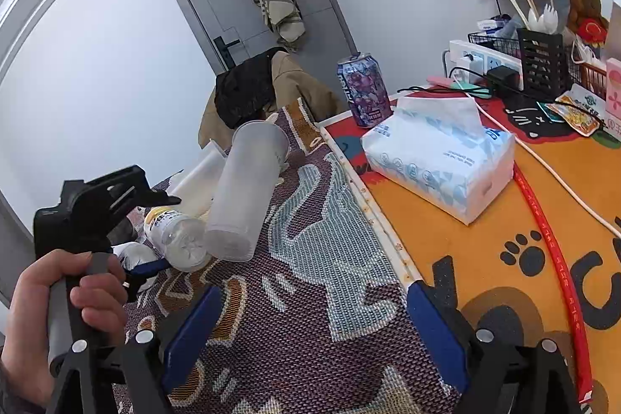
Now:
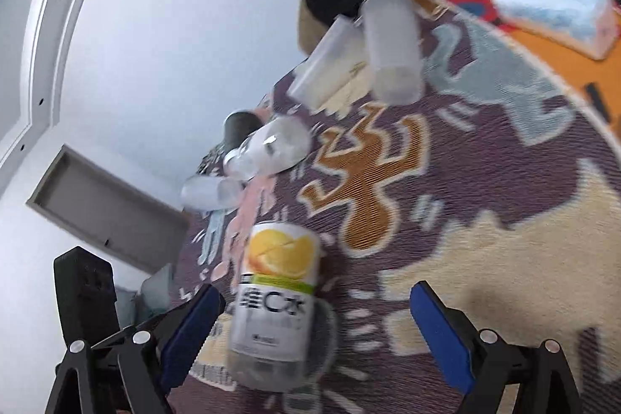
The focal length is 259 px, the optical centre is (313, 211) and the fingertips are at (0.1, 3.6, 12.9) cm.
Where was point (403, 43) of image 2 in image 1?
[253, 191]
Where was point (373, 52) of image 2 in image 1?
[216, 203]
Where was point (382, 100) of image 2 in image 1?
[216, 253]
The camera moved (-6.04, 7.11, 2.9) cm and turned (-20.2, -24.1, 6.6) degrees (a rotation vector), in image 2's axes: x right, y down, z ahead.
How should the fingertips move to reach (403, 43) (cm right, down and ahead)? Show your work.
Same point in image 1: (253, 191)
Lens distortion: too large to triangulate
Depth: about 21.7 cm
Right of the camera: about 9.5 cm
Down from the camera: about -17.6 cm
Offset = (right, down, depth) - fingertips = (9.5, -17.6, 21.7) - (0.1, 3.6, 12.9) = (9.4, -21.2, 8.8) cm
Between the fingers? no
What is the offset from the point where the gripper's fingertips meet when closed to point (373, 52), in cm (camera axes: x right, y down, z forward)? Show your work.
Same point in image 1: (216, 203)
Lens distortion: too large to triangulate
Depth: about 24.0 cm
Right of the camera: about 6.6 cm
Down from the camera: about -17.5 cm
Offset = (right, down, depth) - fingertips = (6.6, -17.5, 24.0) - (0.1, 3.6, 12.9) = (6.5, -21.1, 11.1) cm
Between the fingers? no
